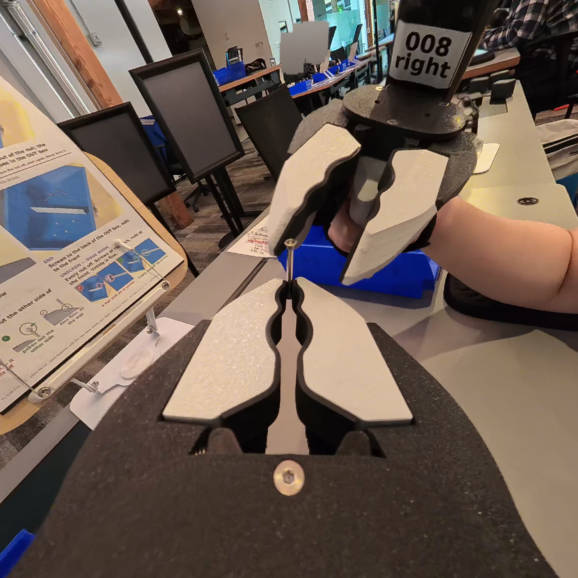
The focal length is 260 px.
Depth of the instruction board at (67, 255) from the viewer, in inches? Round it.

Depth: 14 in.

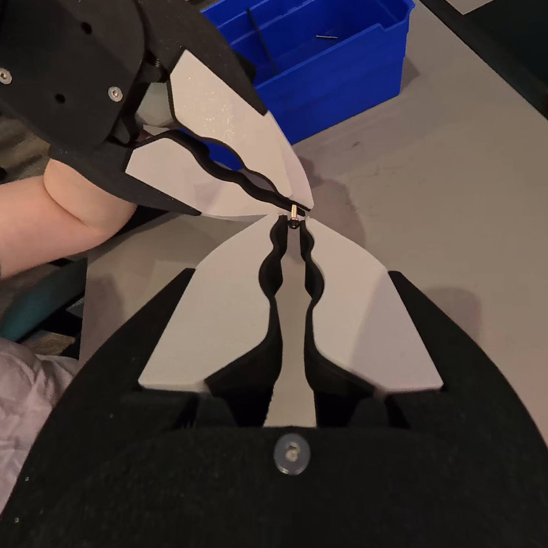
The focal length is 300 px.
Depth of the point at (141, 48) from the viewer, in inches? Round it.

Depth: 5 in.

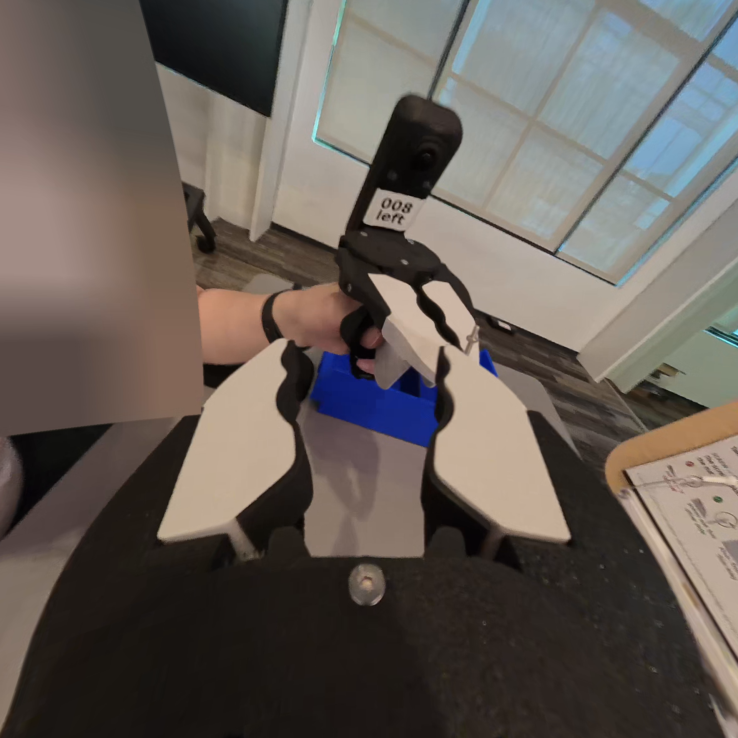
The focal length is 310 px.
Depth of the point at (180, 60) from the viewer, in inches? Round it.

Depth: 46 in.

